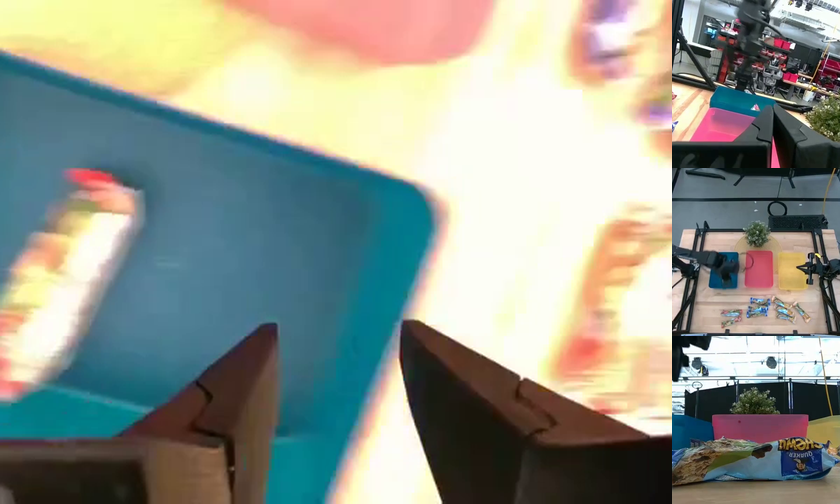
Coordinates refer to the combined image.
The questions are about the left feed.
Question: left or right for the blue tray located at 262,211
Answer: left

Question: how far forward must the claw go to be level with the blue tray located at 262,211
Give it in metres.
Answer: 0.149 m

